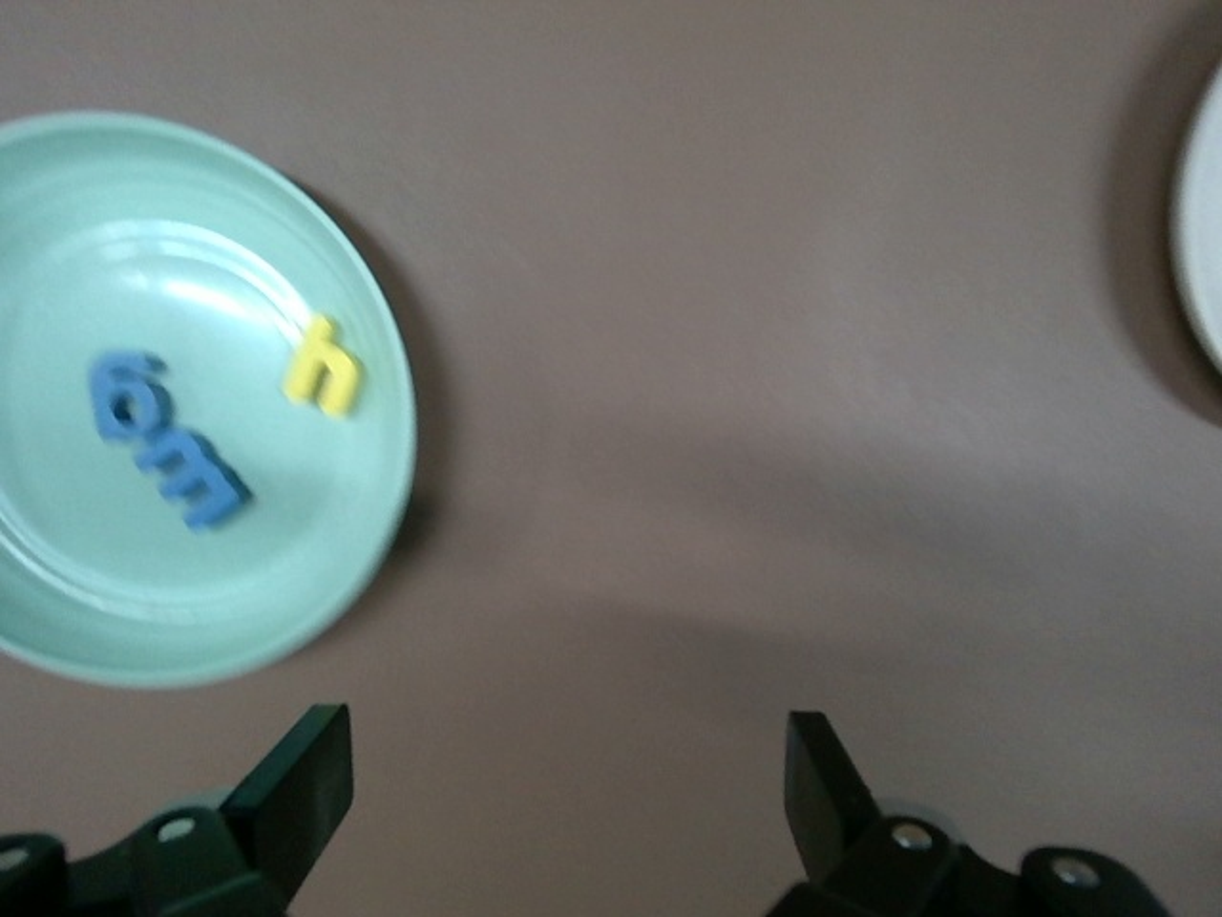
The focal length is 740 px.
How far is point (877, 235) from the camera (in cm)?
29.0
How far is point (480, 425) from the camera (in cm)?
29.1
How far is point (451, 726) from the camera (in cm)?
30.8
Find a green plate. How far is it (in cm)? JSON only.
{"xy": [115, 631], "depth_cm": 28.1}
